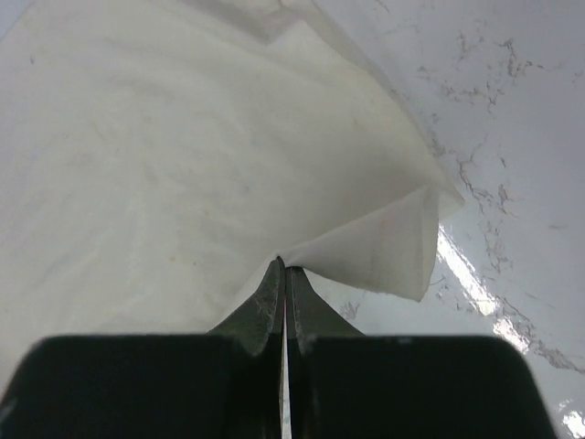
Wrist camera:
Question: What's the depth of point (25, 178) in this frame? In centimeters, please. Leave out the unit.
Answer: 32.9

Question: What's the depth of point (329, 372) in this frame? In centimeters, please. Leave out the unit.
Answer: 3.2

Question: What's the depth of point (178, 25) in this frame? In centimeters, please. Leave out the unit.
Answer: 28.2

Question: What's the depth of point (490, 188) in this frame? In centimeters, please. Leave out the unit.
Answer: 24.4

